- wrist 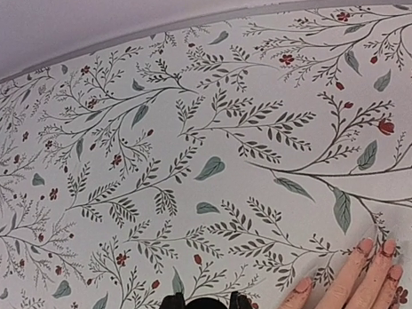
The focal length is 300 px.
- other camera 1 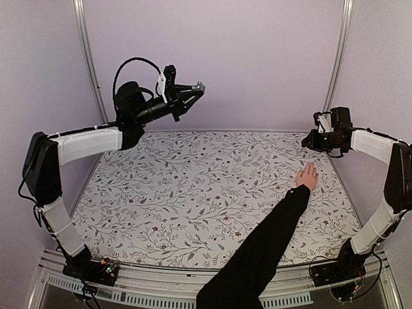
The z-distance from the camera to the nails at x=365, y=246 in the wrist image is 19.6 cm.
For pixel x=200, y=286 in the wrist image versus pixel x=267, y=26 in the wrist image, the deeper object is pixel x=267, y=26 in the wrist image.
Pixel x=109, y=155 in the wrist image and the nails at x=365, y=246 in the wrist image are 28.5 cm apart.
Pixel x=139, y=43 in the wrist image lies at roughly 40.3 cm from the camera.
